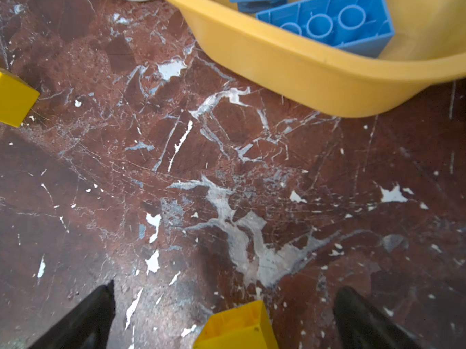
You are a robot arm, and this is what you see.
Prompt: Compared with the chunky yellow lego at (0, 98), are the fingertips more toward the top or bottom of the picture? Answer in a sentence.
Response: The fingertips are nearer the bottom of the picture than the chunky yellow lego at (0, 98).

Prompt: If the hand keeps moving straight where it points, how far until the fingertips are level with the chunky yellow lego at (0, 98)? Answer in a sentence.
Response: The remaining forward travel before the fingers are even with the chunky yellow lego at (0, 98) is 10.9 cm.

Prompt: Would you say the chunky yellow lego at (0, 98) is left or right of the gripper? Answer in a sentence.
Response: To grasp the chunky yellow lego at (0, 98), the jaws have to slide left.

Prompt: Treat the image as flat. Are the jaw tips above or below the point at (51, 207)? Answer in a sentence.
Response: In the image, the jaw tips are below the point at (51, 207).

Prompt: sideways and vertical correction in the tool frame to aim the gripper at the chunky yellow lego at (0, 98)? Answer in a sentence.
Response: The alignment correction needed for the chunky yellow lego at (0, 98) in the gripper's frame is 15.6 cm to the left and 5.2 cm up.

